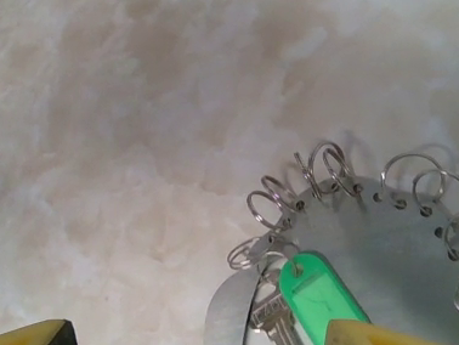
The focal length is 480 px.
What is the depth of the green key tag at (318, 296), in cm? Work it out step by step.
Real size ≈ 2.4 cm
Endpoints: (294, 315), (341, 281)
Size in pixels = √((341 - 294)² + (315 - 281)²) = 58 px
Distance = focal length · real size / size in pixels = 480 · 2.4 / 58 = 19.9 cm
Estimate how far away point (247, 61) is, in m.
0.27
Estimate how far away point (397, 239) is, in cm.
18.6
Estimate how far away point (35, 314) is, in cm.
28.7
